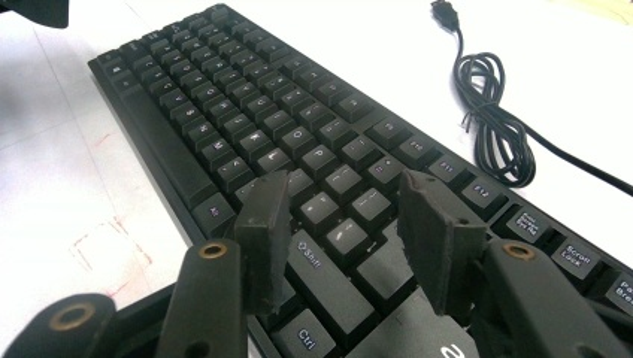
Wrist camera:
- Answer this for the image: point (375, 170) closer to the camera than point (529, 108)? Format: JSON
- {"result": true}
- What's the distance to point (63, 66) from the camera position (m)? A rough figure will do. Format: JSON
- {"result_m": 0.28}
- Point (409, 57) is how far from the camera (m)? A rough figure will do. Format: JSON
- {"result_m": 0.25}
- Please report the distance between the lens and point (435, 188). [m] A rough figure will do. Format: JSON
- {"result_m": 0.09}
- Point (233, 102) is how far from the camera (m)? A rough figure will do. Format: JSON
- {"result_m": 0.21}
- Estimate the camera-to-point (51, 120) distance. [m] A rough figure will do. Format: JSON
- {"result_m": 0.24}
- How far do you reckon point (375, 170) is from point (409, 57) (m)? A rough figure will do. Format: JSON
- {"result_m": 0.14}
